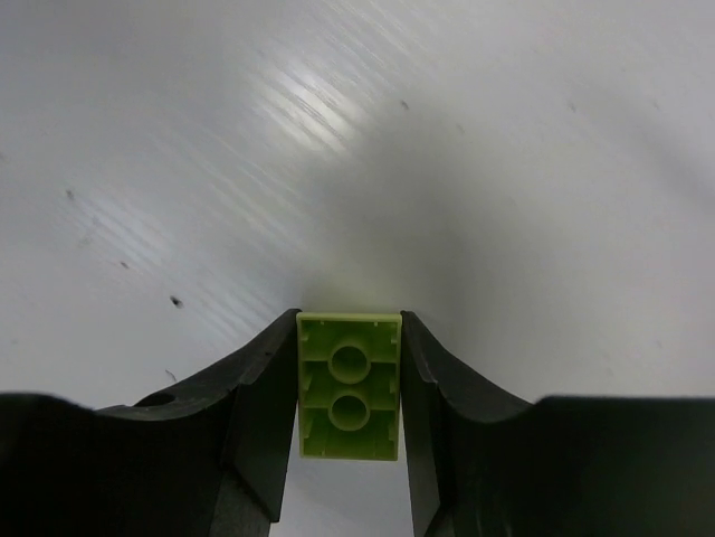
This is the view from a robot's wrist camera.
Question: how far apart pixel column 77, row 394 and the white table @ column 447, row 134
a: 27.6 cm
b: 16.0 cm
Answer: b

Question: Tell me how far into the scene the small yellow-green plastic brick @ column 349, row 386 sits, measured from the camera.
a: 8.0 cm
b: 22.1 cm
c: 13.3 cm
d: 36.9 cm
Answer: c

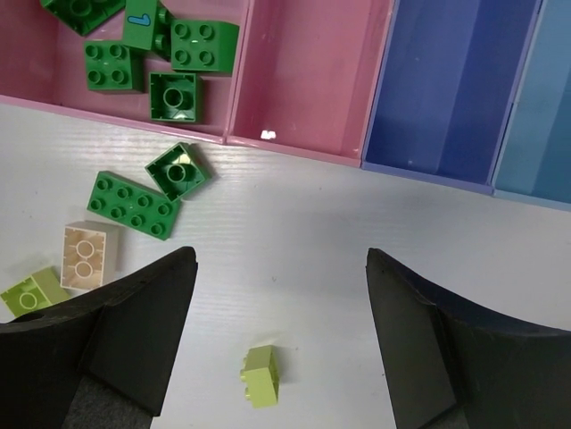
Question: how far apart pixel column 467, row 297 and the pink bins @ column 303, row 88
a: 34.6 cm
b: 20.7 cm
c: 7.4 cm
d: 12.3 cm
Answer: b

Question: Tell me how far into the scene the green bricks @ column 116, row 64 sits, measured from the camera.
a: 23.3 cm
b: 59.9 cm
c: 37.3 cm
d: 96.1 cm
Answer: a

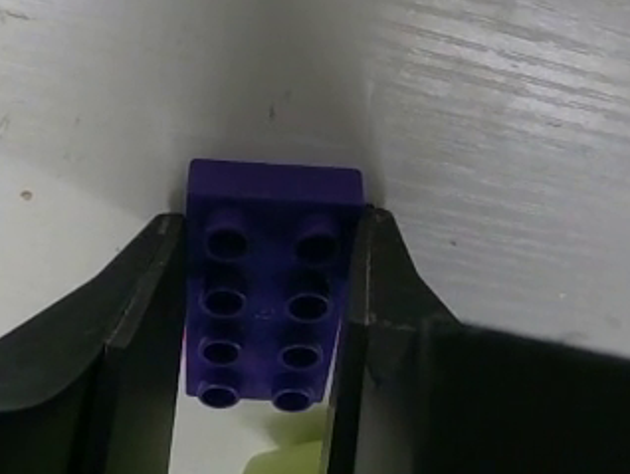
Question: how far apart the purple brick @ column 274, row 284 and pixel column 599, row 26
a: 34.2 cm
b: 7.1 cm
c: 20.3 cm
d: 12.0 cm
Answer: b

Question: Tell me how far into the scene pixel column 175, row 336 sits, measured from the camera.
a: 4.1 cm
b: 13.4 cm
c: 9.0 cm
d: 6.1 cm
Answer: b

